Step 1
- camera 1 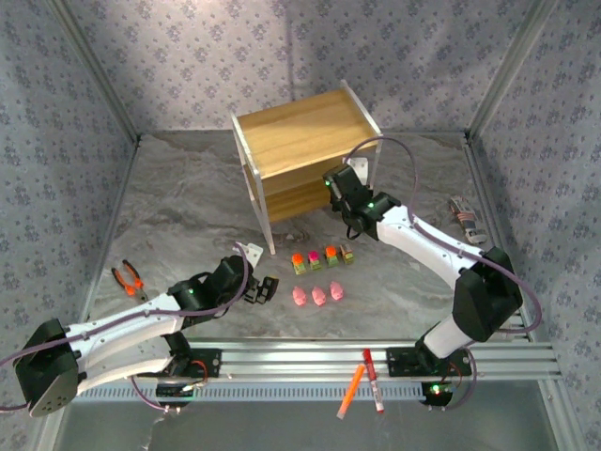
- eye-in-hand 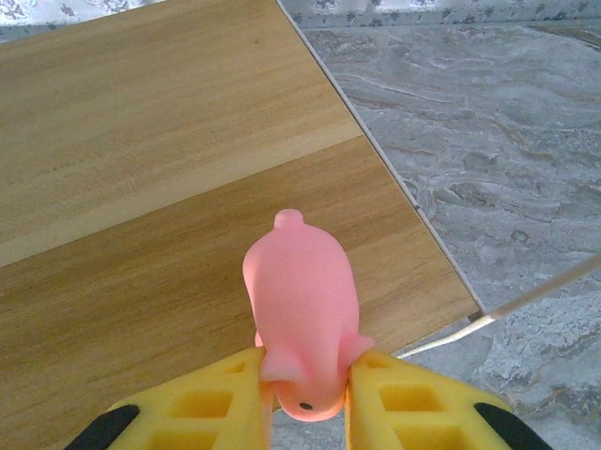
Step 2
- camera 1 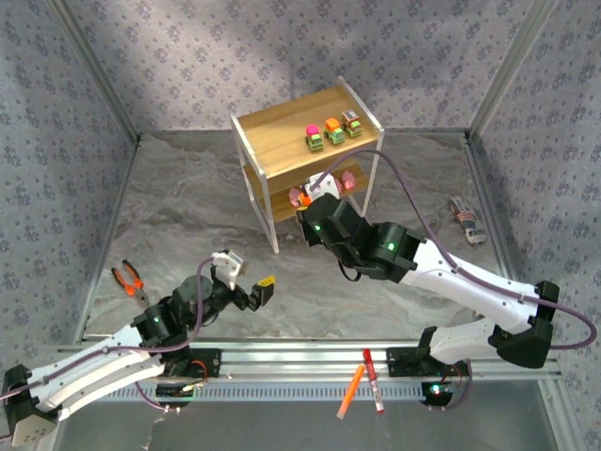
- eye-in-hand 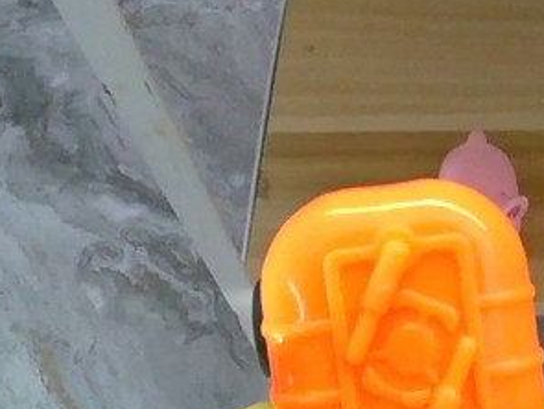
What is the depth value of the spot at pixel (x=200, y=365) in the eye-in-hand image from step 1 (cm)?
11.0 cm
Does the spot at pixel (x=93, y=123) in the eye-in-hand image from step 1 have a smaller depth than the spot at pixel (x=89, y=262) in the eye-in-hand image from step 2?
Yes
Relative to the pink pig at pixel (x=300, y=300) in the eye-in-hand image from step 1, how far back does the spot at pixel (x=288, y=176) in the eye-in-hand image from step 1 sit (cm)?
5.7 cm
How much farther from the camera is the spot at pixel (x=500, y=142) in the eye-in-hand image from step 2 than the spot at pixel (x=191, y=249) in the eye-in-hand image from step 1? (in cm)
16.0 cm
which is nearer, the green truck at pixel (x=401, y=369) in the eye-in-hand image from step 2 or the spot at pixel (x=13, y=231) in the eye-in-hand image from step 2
The green truck at pixel (x=401, y=369) in the eye-in-hand image from step 2
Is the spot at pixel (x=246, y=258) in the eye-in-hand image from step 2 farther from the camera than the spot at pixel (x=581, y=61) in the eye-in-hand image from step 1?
No
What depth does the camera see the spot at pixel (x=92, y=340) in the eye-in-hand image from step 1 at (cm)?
11.4 cm
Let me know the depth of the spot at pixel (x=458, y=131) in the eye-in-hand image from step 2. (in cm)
29.4 cm
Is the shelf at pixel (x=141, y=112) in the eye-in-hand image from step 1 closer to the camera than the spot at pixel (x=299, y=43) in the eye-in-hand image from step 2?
Yes
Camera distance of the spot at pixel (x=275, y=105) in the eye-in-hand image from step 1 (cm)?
15.6 cm
